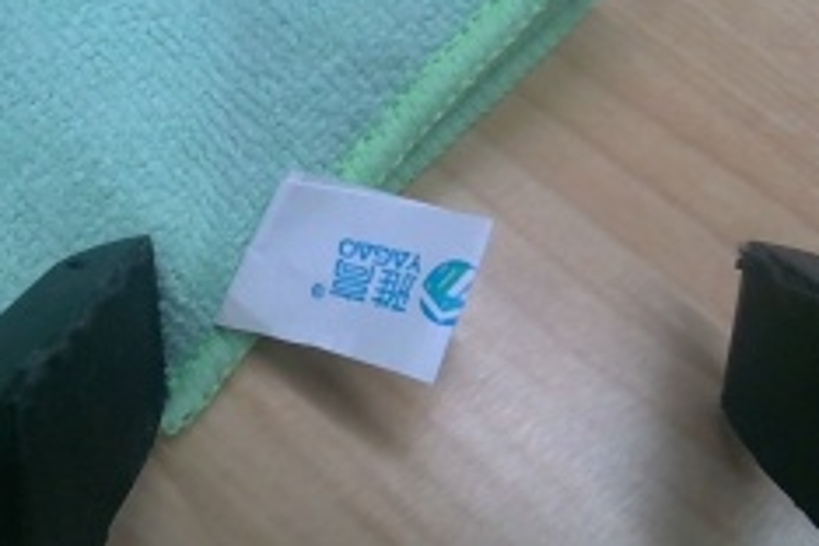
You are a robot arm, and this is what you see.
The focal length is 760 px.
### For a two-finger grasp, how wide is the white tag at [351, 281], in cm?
2.6 centimeters

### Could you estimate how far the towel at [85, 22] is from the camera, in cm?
10.7 centimeters

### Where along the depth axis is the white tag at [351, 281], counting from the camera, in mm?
89 millimeters

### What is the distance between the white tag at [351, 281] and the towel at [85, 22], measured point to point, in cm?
5.5 centimeters

